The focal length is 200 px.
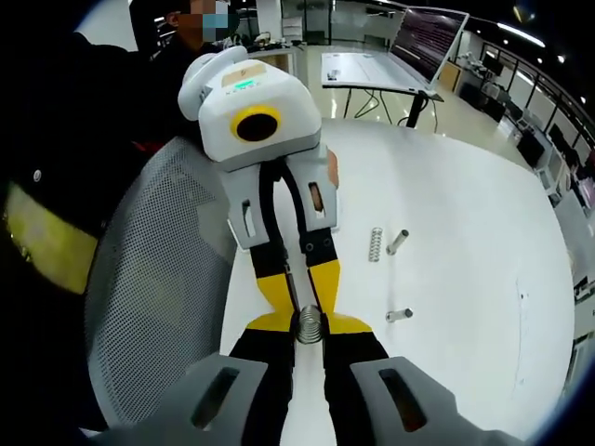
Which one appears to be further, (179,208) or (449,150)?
(449,150)

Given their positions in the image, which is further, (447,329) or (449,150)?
(449,150)

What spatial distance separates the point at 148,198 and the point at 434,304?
0.419 metres

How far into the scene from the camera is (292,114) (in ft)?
0.304

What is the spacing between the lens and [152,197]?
19.1cm

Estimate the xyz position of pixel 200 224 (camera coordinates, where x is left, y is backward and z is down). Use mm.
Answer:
(153, -257, -4)

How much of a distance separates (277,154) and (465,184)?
0.456 m

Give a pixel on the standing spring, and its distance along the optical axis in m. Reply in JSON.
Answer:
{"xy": [376, 243], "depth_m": 0.280}

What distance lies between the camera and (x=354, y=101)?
193.6cm

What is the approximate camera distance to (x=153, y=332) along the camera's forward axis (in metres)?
0.161

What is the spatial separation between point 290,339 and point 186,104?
0.140 metres

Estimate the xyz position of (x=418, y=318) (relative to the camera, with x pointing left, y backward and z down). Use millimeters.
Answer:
(-160, -225, 130)

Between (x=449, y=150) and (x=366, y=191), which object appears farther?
(x=449, y=150)

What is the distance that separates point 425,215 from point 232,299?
346 mm

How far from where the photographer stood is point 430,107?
6.988 feet

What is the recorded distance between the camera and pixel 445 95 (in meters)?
2.577

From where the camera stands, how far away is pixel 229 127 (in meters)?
0.088

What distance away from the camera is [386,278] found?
25.8cm
